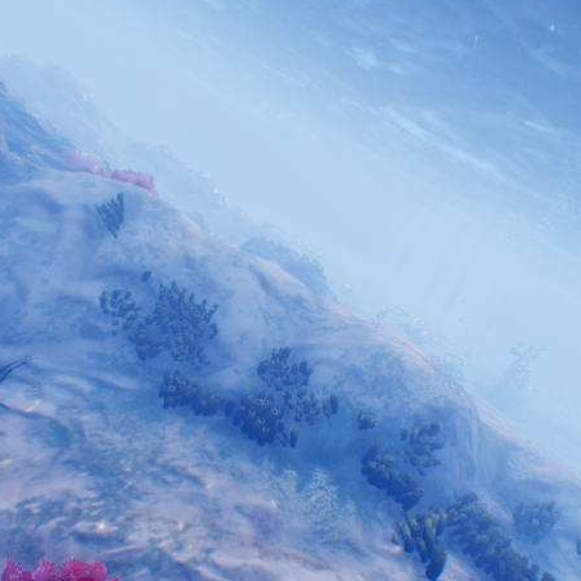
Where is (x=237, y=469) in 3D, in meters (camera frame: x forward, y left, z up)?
(7.17, 0.94, -3.21)

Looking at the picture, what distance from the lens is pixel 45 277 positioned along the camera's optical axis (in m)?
9.79

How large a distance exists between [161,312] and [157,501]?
5.01m

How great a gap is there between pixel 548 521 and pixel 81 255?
12.8 metres

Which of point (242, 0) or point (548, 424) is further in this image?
point (548, 424)

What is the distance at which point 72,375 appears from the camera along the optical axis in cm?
846

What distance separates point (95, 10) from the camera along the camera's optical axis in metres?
61.7

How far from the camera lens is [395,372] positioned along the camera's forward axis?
10.1 m

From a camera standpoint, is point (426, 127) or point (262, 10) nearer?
point (262, 10)

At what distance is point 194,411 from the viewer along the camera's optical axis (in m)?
8.64

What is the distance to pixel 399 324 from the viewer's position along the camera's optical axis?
34.2 meters

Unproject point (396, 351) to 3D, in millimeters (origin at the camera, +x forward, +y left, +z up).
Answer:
(10785, -2831, -1652)

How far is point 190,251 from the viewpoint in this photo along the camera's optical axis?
11.5m

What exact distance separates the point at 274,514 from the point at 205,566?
5.25ft

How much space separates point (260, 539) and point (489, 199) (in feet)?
124

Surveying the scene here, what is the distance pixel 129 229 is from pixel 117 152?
22239 millimetres

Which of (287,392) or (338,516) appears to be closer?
(338,516)

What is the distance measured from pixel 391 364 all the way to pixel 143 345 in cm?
598

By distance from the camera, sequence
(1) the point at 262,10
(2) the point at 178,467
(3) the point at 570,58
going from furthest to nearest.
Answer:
(1) the point at 262,10 → (3) the point at 570,58 → (2) the point at 178,467

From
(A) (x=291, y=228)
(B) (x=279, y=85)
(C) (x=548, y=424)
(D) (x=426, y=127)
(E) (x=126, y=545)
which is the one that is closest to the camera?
(E) (x=126, y=545)

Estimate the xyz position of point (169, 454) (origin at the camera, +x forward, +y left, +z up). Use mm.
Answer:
(7052, 2107, -2871)

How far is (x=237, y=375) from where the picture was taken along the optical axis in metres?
9.80

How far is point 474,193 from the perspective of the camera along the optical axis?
37.4 m
